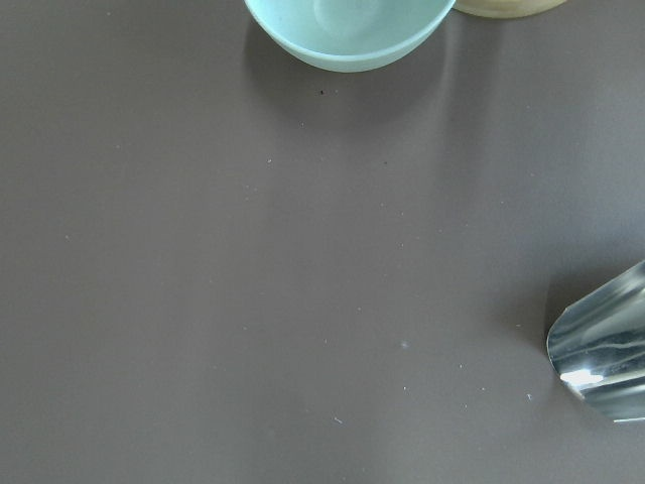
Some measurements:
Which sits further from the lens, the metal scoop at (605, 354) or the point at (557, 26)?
point at (557, 26)
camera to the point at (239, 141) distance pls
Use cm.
31.8
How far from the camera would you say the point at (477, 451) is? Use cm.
28.5
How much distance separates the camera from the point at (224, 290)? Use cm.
31.0
